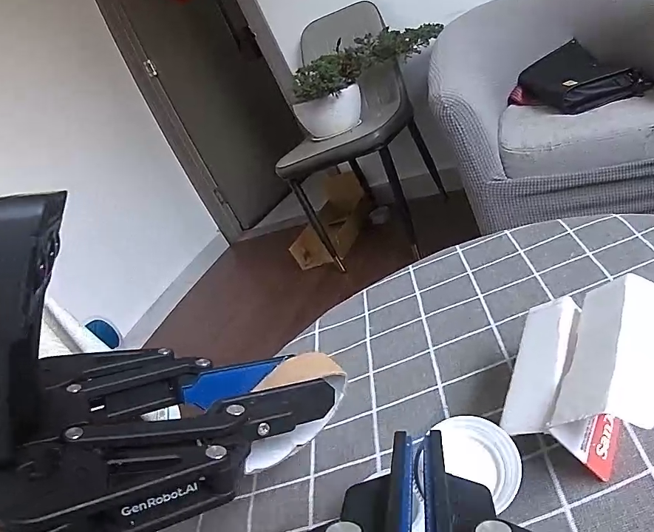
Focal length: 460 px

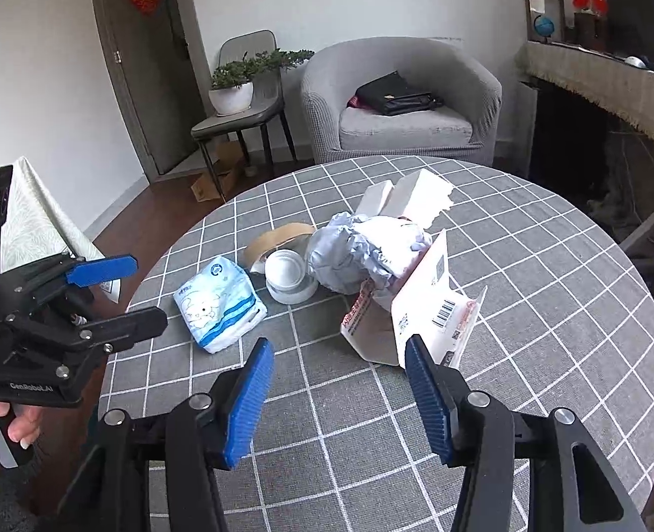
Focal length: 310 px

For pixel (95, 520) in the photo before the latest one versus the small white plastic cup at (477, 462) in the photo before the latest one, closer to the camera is pixel (95, 520) in the photo before the latest one.
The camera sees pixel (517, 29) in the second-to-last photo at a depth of 3.7 ft.
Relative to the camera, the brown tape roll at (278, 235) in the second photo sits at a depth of 0.8 ft.
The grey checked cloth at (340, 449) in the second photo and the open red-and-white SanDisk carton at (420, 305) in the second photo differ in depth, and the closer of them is the grey checked cloth.
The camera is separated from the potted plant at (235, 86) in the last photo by 3.8 ft.
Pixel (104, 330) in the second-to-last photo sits 5.7 ft from the camera.
